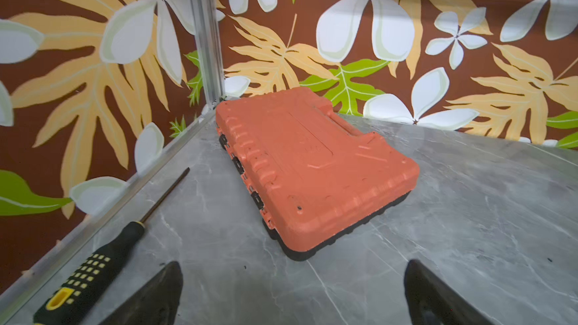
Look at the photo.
<question>Lateral offset direction of the toolbox located at (313, 171) relative to the TCP: left or right?</question>
<answer>right</answer>
<question>How far apart sideways are the gripper tips and the screwdriver located at (89, 272), and in what direction? In m, please.</question>
<answer>0.172 to the left</answer>
<question>If the gripper moves 0.09 m in the direction it points, is it still short of the toolbox located at (313, 171), or not? Yes or no?</question>
<answer>Yes.</answer>
